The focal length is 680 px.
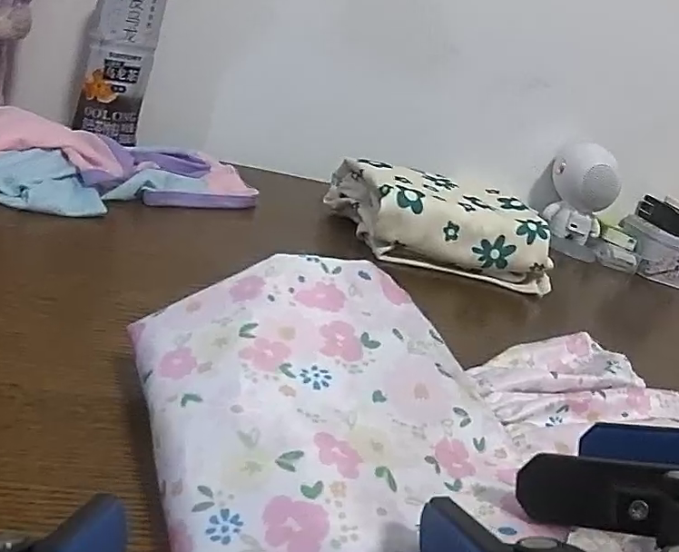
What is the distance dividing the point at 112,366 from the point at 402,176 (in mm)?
334

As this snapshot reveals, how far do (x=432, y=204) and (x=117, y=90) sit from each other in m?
0.299

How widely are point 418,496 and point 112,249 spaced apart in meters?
0.262

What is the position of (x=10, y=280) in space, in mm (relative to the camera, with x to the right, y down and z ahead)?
(-164, -1, 311)

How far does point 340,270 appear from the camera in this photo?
264 mm

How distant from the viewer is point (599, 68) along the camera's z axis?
2.512 ft

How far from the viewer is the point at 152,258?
389 millimetres

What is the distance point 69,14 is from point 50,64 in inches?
2.14

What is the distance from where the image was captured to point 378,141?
73.4cm

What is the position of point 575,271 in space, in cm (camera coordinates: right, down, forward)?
(25.3, -0.9, 69.6)

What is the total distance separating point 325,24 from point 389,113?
0.398 feet

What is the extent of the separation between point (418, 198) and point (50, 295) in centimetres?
28.4

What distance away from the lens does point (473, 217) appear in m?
0.516

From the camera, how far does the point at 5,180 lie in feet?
1.335

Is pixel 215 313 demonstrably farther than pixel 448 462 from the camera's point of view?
Yes

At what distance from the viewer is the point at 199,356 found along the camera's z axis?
0.221 metres

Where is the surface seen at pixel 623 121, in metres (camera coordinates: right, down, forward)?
(0.364, -0.204, 0.802)

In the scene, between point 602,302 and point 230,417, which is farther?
point 602,302

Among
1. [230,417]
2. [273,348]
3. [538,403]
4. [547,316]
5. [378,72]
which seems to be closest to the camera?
[230,417]

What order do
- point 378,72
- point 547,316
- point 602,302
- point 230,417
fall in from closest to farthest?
point 230,417 < point 547,316 < point 602,302 < point 378,72

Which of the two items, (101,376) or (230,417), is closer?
(230,417)

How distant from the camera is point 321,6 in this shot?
0.663 metres

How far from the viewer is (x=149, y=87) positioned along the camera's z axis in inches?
25.55
